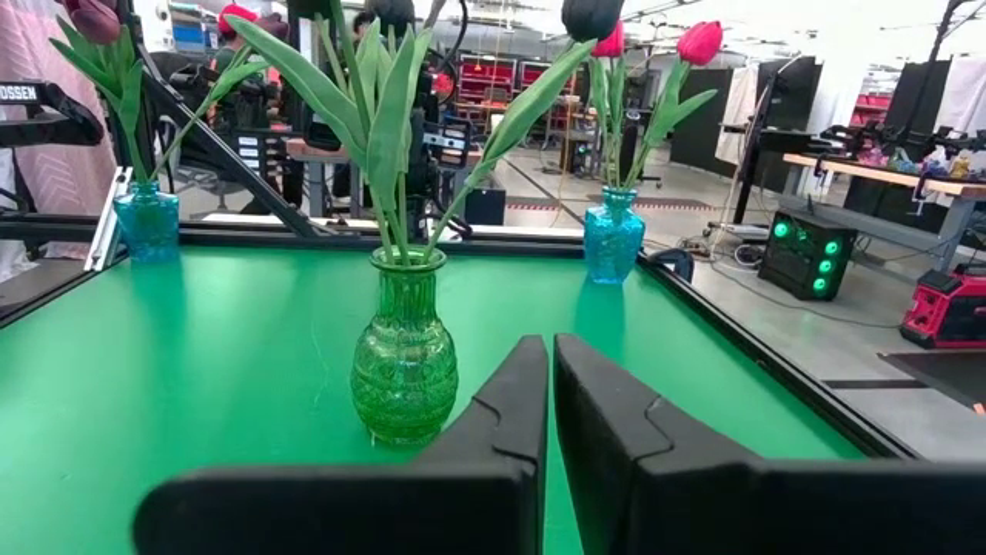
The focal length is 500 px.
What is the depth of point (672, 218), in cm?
465.5
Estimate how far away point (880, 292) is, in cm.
343.1
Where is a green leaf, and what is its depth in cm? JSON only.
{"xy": [395, 108], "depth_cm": 24.7}
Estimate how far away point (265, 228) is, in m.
0.78
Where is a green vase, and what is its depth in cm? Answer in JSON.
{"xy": [405, 372], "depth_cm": 32.2}
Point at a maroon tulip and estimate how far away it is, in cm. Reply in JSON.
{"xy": [700, 43], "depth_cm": 56.1}
